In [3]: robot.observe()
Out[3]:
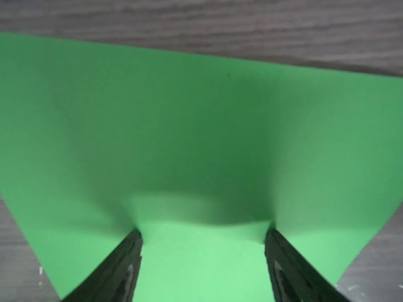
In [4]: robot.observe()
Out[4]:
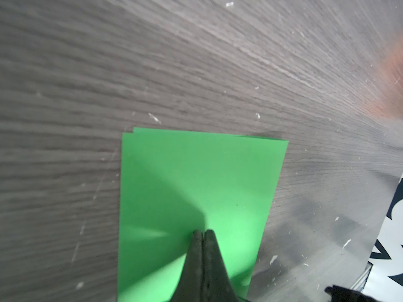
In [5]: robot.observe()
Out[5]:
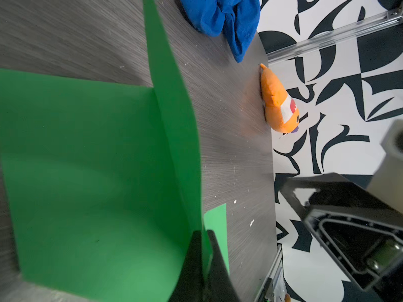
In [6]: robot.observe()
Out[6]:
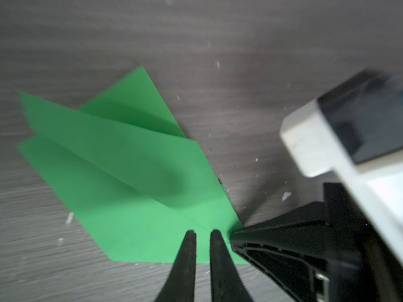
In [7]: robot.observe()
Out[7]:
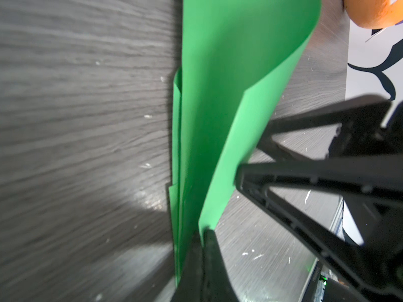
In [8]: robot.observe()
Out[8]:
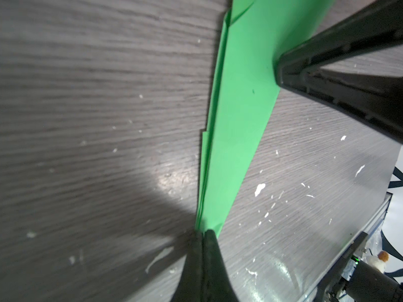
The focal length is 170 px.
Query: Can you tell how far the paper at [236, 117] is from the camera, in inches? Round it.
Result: 3in.
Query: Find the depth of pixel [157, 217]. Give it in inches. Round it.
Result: About 3in from the camera.
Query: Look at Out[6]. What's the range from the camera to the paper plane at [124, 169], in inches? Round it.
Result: That's 5in.
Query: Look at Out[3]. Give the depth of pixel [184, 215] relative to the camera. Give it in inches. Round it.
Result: I'd say 3in.
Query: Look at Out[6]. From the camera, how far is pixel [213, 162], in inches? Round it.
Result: Depth: 6in.
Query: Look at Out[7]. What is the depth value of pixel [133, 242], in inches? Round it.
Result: About 3in.
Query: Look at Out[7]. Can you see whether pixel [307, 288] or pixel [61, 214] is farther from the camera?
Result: Pixel [307, 288] is farther.
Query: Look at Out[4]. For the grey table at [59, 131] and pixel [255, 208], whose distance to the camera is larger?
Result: Pixel [255, 208] is more distant.
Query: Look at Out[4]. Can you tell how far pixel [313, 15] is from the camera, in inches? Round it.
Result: Maybe 4in.
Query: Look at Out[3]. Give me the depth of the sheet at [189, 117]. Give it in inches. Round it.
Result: It's about 2in away.
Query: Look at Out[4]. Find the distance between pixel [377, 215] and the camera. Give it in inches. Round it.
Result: Looks like 16in.
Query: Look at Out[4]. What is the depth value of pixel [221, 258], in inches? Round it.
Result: That's 3in.
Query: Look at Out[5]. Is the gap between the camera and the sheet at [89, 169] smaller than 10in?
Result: yes
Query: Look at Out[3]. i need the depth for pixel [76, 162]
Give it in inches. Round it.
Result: Depth: 3in.
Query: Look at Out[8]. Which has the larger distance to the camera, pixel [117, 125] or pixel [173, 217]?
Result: Pixel [173, 217], it's more distant.
